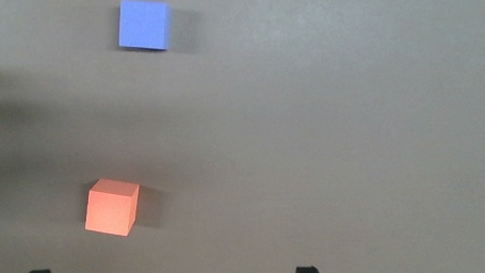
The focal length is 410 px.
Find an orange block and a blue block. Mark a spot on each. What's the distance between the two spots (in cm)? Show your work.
Orange block: pixel (112, 198), depth ≈ 58.8 cm
Blue block: pixel (146, 19), depth ≈ 54.3 cm
Gap across the image ≈ 25.0 cm
Depth gap = 58.8 − 54.3 = 4.5 cm
Total distance = √(gap across the image² + depth gap²) = √(25.0² + 4.5²) = 25.4 cm
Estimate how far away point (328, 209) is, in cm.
64.1
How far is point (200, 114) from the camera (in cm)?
62.2
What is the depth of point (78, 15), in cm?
60.1
